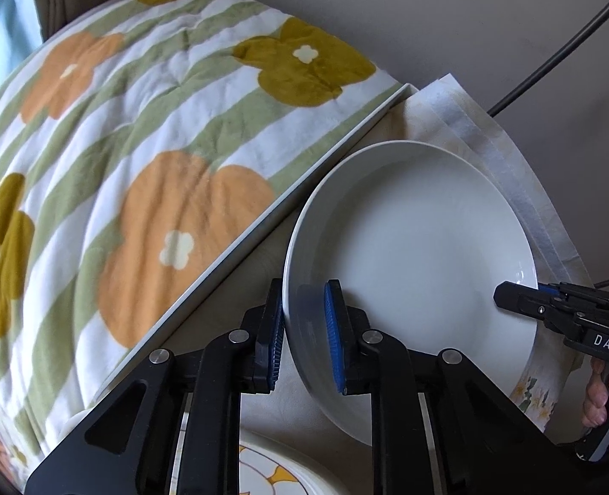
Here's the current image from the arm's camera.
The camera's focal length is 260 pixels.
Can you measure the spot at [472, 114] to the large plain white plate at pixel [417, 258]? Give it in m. approx. 0.095 metres
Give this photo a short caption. Gripper at a white plate beside floral bedding
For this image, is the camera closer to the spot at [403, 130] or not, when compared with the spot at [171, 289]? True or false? true
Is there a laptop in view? No, there is no laptop in view.
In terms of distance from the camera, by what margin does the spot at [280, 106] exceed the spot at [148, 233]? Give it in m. approx. 0.077 metres
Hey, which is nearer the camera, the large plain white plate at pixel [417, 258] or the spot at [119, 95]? the large plain white plate at pixel [417, 258]
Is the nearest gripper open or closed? The nearest gripper is open, with its jaws apart at the plate's rim.
